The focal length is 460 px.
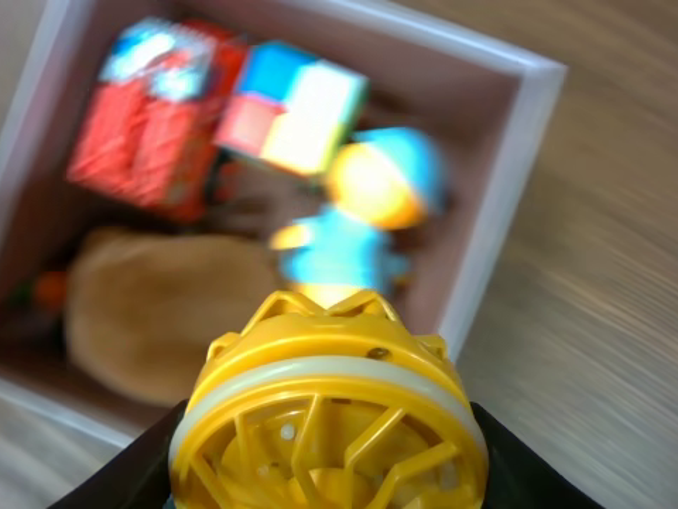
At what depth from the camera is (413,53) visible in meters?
0.190

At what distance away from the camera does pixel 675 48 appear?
257 mm

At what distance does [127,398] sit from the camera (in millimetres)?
200

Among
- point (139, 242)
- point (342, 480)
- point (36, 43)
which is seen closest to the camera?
point (342, 480)

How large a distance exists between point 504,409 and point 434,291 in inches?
3.71

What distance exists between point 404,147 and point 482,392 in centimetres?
14.2

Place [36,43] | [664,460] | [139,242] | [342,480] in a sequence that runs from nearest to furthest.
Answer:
[342,480]
[139,242]
[664,460]
[36,43]

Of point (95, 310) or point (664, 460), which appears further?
point (664, 460)

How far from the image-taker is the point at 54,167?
0.216 m

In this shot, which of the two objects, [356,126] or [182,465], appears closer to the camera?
[182,465]

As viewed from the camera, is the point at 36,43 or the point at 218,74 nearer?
the point at 218,74

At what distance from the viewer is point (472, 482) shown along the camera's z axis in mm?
72

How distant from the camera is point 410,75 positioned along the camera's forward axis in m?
0.211

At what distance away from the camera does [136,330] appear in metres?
0.188

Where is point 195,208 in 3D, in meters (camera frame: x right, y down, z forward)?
(-0.075, -0.024, 0.237)

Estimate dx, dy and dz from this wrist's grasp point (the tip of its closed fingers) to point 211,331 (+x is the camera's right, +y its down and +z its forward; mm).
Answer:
(-52, -2, 96)

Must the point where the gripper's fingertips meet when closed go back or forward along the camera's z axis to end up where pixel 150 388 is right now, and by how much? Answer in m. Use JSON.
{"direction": "forward", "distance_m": 0.091}

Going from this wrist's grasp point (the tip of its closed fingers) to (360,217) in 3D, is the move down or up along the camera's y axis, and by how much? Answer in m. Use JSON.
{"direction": "up", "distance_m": 0.053}

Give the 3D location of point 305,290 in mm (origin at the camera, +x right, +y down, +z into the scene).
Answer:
(-16, 17, 216)

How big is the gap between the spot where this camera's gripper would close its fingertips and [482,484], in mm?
32

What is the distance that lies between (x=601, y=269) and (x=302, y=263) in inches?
6.61

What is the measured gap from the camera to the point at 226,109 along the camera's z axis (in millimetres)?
217

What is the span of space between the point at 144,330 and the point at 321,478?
14.4 cm

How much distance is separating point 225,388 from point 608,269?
0.824 ft

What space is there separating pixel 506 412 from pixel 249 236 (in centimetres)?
17.5

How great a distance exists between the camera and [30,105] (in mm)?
190

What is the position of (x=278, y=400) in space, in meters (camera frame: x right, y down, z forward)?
(-0.009, 0.021, 0.065)
